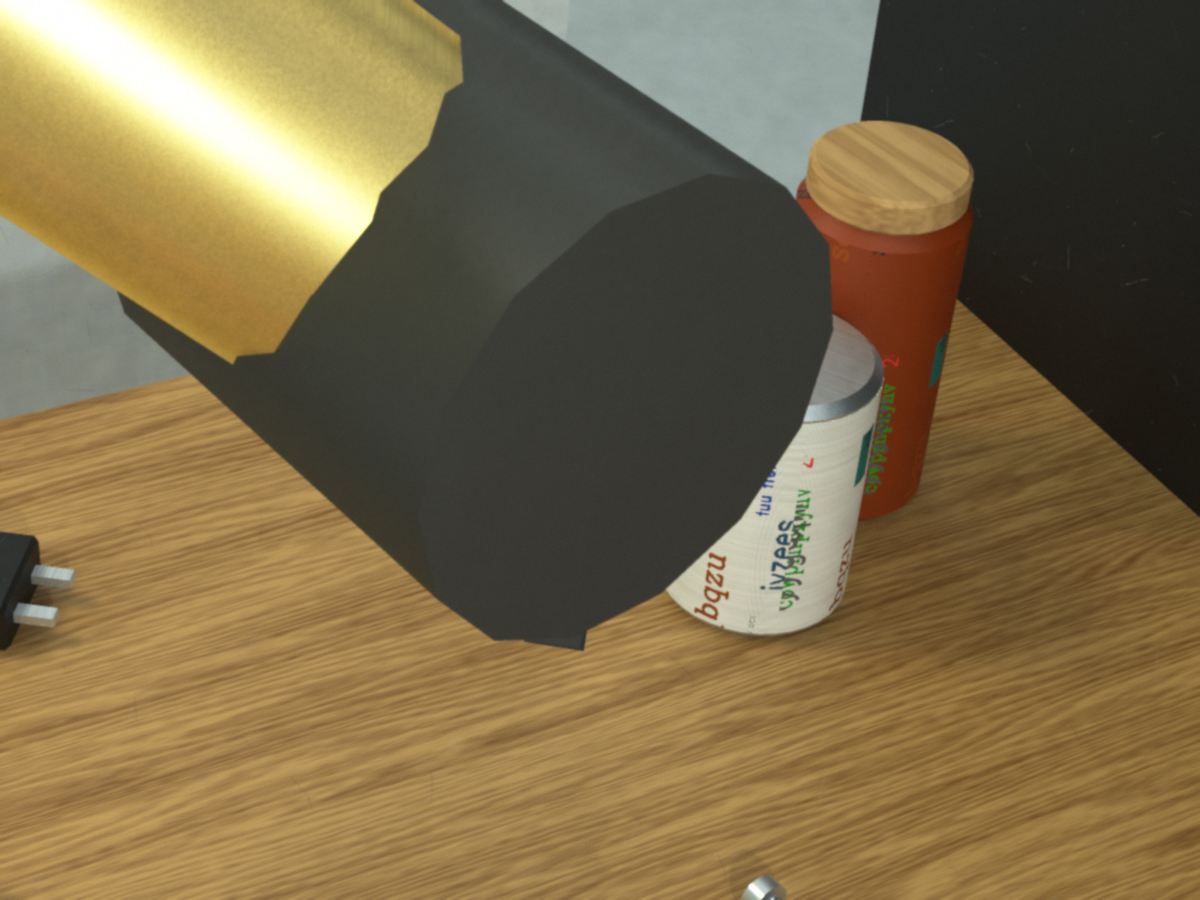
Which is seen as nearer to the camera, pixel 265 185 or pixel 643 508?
pixel 265 185

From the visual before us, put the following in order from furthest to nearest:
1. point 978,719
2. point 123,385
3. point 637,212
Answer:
point 123,385
point 978,719
point 637,212

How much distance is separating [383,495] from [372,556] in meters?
0.598

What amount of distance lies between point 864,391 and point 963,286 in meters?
0.260

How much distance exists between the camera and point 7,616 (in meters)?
0.881

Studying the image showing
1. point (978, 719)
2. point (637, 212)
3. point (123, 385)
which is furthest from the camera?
point (123, 385)

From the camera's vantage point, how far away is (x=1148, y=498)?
1.017 meters

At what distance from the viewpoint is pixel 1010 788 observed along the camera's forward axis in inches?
34.44

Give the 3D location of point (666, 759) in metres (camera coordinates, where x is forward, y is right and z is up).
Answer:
(0.873, 0.024, -0.111)

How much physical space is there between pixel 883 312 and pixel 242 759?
0.290 metres

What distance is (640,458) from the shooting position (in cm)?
37.5

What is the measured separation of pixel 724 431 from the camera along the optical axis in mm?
386

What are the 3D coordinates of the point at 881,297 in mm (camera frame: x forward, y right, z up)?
(915, 106, 57)

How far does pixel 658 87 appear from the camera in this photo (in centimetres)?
310.8

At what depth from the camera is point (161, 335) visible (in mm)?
401

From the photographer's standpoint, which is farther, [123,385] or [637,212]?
[123,385]

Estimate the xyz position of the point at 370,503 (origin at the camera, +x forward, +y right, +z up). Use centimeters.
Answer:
(36.1, -3.4, -0.8)

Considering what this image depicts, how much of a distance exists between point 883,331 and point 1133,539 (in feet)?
0.506

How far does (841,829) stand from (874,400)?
15.4 cm

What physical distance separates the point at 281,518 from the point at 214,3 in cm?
63.3

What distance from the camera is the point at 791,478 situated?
87.8 cm

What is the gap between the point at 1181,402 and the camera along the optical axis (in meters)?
1.002
